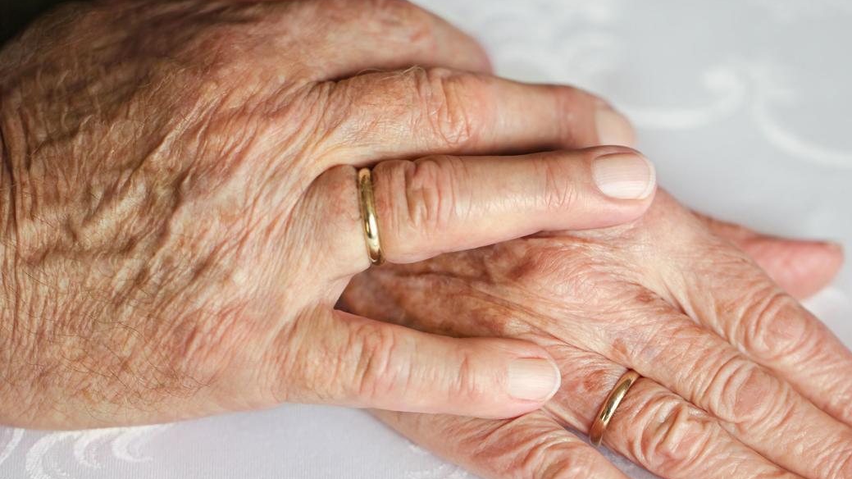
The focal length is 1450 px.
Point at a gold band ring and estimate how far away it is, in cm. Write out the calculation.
Location: (370, 216)
Opposite edges: (362, 167), (375, 263)
Size in the image = √((375 − 362)² + (263 − 167)²) = 97 px
Physical size ≈ 2.1 cm
Depth = focal length × physical size / size in the image = 1450 × 2.1 / 97 = 31.4 cm
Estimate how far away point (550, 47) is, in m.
0.437
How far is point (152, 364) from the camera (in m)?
0.318
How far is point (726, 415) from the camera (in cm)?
32.4
